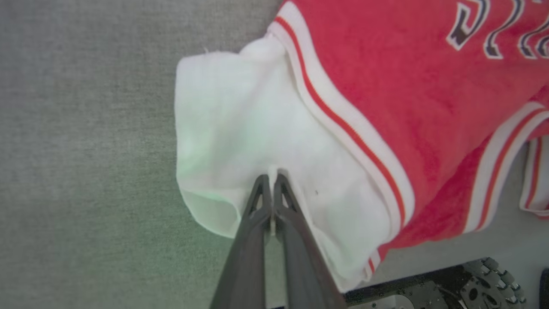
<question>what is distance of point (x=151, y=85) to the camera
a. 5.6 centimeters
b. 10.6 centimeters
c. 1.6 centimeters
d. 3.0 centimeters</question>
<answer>b</answer>
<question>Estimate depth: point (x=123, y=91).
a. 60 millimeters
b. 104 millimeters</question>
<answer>b</answer>
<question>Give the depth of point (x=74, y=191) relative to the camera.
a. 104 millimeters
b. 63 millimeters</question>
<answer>a</answer>
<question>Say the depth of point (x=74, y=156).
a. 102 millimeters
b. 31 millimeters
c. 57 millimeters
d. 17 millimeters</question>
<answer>a</answer>
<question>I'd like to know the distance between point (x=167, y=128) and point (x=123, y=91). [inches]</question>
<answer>1.1 inches</answer>
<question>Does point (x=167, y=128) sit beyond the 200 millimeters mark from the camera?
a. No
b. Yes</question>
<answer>a</answer>
